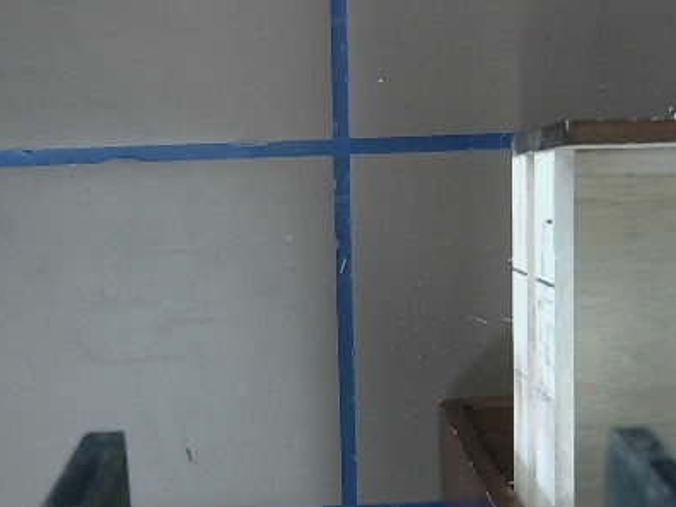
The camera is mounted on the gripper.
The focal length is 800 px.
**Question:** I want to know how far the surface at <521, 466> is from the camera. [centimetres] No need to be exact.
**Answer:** 38

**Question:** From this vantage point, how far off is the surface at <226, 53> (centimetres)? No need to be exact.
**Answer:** 47

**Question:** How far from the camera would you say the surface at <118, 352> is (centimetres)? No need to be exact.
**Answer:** 49

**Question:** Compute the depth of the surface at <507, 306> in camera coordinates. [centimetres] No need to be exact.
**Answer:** 50

